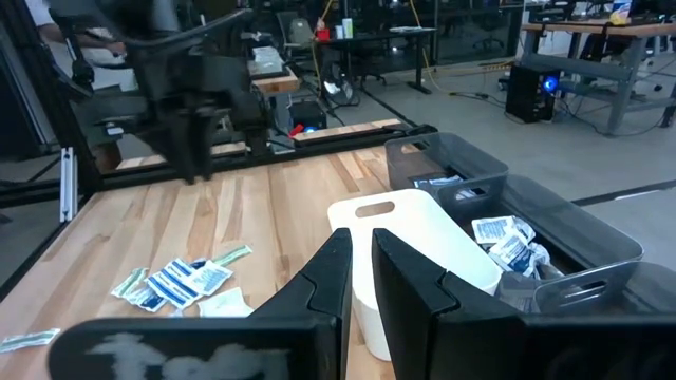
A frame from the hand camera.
The distance from the dark computer tower seen at (533, 93) to the spot at (163, 303) is 3.32m.
The spot at (163, 303) has a depth from the camera of 0.42m.
Relative to the camera, the spot at (653, 129) sits at a depth of 2.74m.
Seen from the camera, of the dark computer tower seen at (533, 93) and the spot at (390, 146) the further one is the dark computer tower seen at (533, 93).
From where the picture was taken, the spot at (601, 94) is about 2.54m away.
From the viewpoint of this photo, the spot at (261, 233) is 0.55m away.
